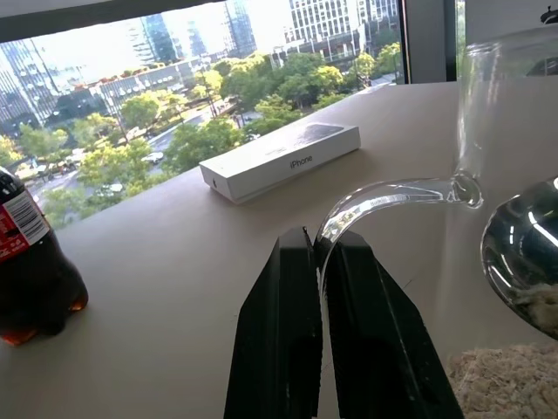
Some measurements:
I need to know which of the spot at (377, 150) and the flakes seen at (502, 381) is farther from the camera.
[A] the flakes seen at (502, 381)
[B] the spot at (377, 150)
B
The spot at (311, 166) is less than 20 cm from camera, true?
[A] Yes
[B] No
B
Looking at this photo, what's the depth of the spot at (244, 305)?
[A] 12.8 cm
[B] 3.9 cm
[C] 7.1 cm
C
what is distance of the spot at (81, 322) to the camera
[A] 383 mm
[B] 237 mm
B
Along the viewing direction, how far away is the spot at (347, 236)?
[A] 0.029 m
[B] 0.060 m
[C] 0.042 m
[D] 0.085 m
D
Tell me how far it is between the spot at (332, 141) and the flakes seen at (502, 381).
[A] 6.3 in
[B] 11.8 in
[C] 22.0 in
B
